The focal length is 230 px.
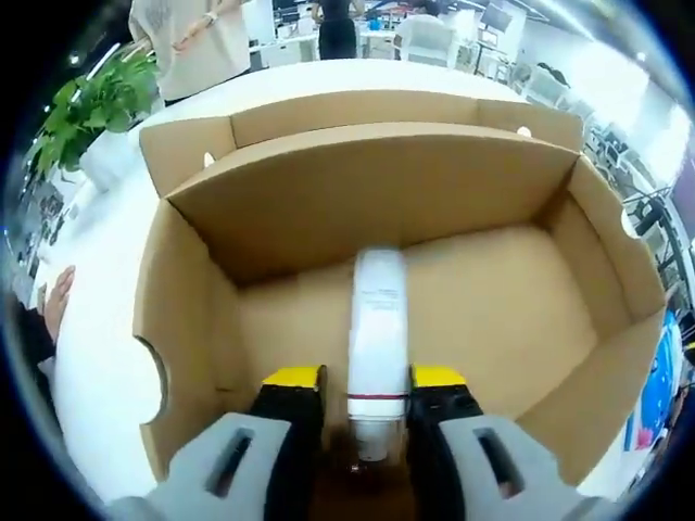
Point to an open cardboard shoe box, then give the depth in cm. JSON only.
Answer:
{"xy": [190, 272], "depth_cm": 8.3}

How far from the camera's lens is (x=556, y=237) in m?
0.16

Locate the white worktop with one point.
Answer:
(99, 358)

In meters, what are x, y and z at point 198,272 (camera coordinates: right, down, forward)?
(-0.079, 0.004, 0.091)

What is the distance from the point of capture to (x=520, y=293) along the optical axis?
0.14 m

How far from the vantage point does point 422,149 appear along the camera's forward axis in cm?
9.4

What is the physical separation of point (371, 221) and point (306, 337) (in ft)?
0.26

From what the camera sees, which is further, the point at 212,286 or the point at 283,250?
the point at 283,250

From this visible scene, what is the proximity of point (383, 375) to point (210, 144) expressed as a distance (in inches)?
7.16

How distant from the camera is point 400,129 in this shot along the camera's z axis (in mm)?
96

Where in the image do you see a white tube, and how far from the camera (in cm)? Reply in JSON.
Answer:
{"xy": [377, 337], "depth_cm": 10.6}

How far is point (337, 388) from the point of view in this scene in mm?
114

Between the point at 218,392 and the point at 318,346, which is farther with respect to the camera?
the point at 318,346

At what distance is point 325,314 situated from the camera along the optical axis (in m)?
0.14

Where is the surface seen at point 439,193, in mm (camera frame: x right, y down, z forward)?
(45, -41, 122)

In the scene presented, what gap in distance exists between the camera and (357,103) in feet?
0.63

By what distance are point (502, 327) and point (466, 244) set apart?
0.07 metres

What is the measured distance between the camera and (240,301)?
0.14 meters

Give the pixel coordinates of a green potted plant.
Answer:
(92, 103)

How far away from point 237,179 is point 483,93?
0.64m

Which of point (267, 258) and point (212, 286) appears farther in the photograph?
point (267, 258)
